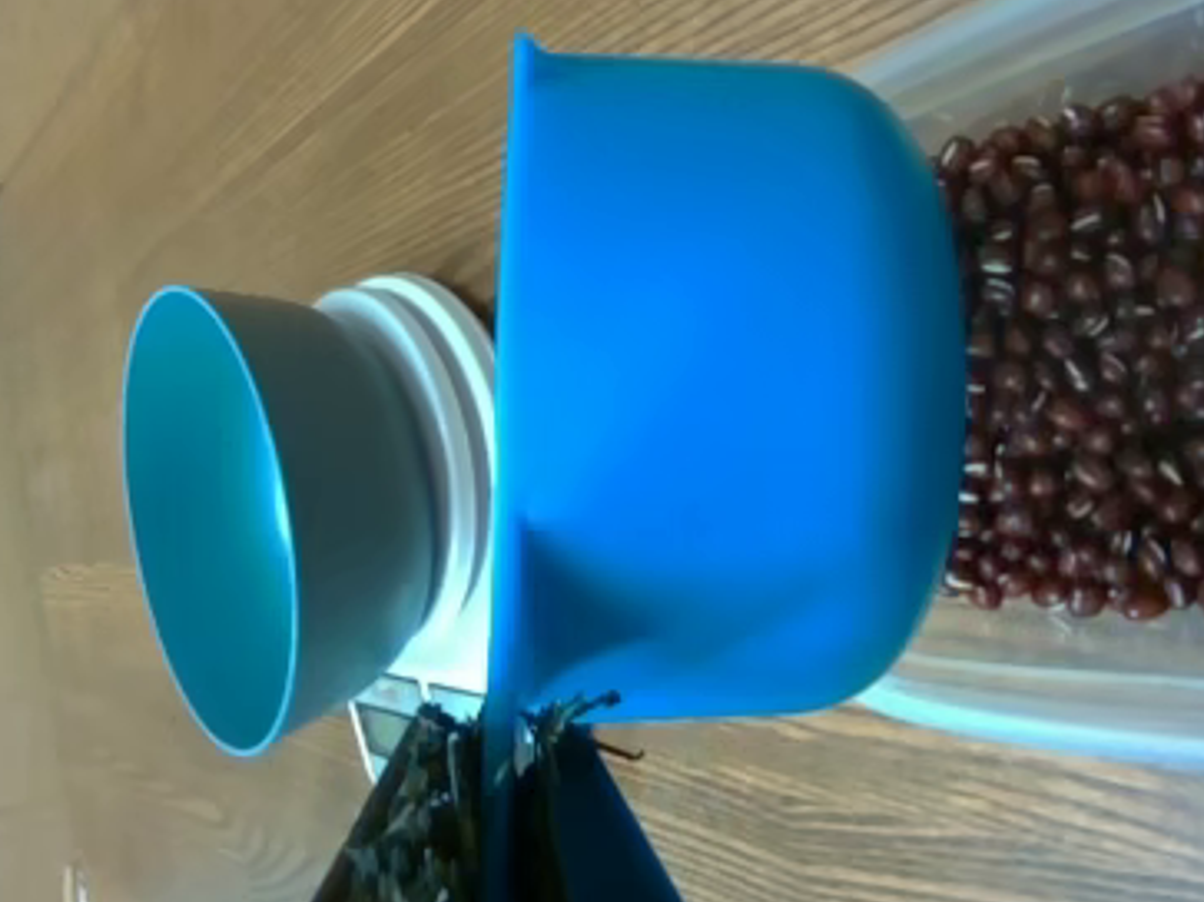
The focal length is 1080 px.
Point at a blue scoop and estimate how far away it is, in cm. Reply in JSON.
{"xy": [728, 283], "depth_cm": 9.6}
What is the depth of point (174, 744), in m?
0.764
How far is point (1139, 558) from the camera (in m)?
0.191
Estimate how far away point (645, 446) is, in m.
0.094
